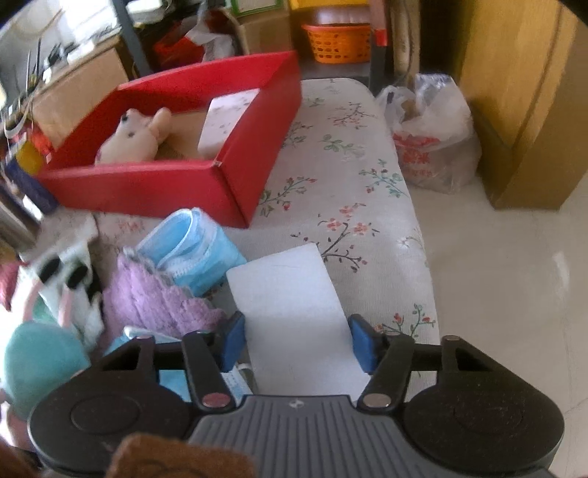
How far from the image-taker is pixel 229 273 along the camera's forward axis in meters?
0.151

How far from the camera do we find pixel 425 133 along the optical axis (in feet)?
1.085

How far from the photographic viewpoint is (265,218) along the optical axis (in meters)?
0.205

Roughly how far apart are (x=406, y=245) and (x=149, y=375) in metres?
0.170

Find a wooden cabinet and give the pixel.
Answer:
(525, 92)

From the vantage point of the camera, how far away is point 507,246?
0.451m

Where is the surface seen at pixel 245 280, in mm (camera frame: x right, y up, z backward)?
(-27, -13, -144)

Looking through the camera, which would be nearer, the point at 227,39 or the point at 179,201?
the point at 179,201

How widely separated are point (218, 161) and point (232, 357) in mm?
105

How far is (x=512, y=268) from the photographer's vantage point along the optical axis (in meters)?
0.431

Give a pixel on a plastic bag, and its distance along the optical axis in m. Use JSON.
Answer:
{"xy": [426, 132], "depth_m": 0.330}

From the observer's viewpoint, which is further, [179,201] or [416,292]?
[179,201]

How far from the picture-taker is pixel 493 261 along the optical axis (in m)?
0.443

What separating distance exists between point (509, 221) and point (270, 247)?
57.3 cm

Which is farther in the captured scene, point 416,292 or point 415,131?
point 415,131

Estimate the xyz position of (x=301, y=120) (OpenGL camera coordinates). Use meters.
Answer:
(0.005, 0.141, -0.261)

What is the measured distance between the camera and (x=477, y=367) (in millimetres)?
66

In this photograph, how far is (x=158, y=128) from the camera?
0.245 metres

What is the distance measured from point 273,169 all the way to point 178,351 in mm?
184
